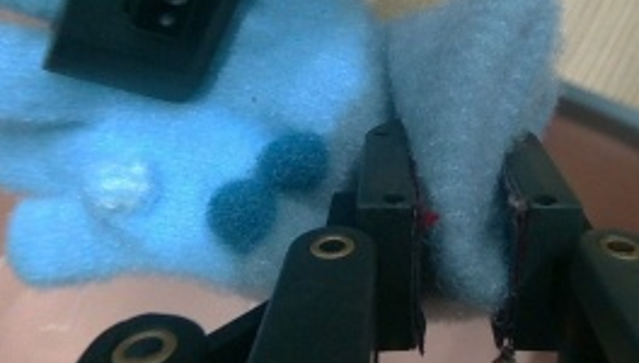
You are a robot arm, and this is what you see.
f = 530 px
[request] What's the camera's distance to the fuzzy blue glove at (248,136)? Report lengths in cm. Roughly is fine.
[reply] Around 11 cm.
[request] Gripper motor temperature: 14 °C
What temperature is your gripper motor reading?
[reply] My gripper motor is reading 14 °C.
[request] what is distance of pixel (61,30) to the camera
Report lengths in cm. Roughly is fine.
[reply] The depth is 9 cm.
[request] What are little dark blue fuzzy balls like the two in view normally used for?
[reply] Decorating soft items or crafts
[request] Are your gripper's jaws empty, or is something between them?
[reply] They aren't empty; a fold of fuzzy, greyish-blue material is between them.
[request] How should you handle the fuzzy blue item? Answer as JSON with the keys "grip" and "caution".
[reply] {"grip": "gentle but secure", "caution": "avoid snagging or tearing the fuzzy material"}
